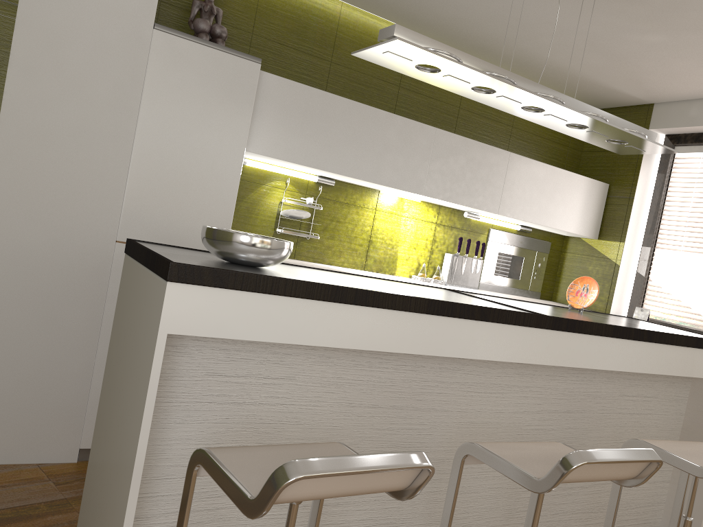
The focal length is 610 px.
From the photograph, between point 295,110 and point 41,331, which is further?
point 295,110

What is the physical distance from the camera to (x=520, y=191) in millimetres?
4225

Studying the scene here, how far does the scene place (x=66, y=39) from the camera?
2.62 meters

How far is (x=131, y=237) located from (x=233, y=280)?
1356 mm

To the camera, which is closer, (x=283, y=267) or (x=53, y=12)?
(x=283, y=267)

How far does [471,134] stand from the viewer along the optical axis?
14.3ft

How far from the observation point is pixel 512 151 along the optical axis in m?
4.58

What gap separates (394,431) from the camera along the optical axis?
7.67ft

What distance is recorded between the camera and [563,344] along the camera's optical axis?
8.01 ft

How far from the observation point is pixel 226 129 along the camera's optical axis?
3018 mm

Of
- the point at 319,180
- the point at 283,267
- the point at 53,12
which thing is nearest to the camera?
the point at 283,267

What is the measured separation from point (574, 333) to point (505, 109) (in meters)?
1.04

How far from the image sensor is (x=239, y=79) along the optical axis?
3.02 m

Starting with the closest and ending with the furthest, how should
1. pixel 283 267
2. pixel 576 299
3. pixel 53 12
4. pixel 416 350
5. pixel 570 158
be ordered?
pixel 416 350 < pixel 283 267 < pixel 53 12 < pixel 576 299 < pixel 570 158

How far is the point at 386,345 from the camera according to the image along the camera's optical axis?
2.01 m

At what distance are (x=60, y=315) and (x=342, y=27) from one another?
234cm

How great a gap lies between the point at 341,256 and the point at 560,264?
2.04 metres

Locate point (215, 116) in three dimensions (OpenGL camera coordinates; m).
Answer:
(-0.67, 0.72, -2.98)

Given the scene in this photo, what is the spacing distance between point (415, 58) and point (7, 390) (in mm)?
2237

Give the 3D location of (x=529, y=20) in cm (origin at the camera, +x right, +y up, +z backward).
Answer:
(99, 136, -340)

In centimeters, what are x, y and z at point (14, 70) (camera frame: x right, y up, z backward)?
(-141, 81, -254)

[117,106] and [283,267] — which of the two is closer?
[283,267]

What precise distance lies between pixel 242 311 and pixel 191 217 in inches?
54.2
